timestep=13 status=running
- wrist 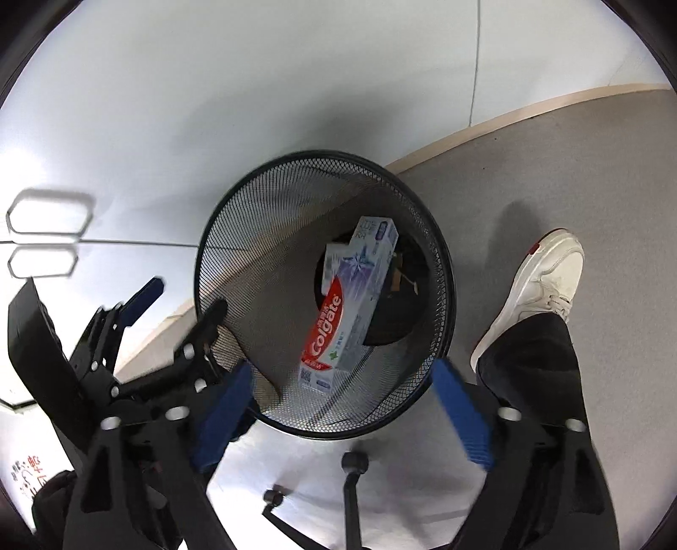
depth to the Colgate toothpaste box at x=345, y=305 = 13.3in
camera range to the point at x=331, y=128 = 8.4in
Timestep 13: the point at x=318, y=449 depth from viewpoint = 22.1in
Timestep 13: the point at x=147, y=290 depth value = 7.3in
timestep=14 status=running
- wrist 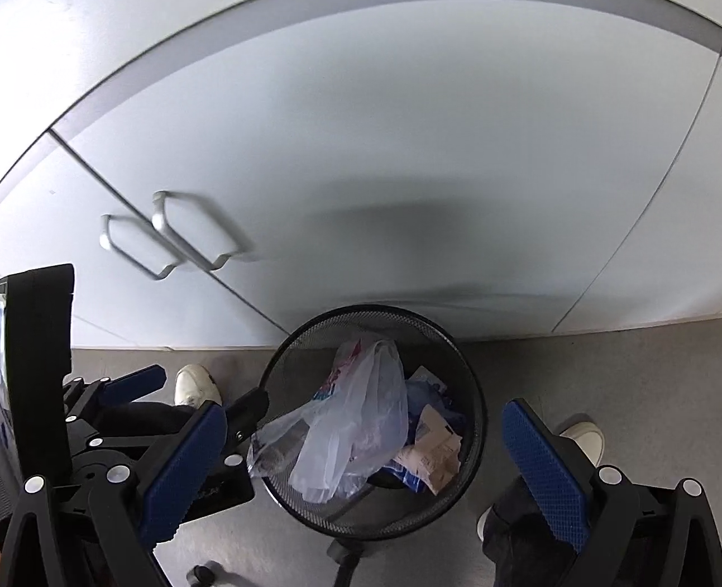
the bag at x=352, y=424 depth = 13.3in
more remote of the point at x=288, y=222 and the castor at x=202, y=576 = The castor at x=202, y=576
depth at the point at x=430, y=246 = 11.6in
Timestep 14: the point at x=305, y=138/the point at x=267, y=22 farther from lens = The point at x=305, y=138
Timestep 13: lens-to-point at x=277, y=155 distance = 8.7in
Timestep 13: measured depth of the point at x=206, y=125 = 5.5in
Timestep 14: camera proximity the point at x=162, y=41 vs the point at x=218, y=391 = The point at x=162, y=41
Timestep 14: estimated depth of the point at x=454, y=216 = 9.9in
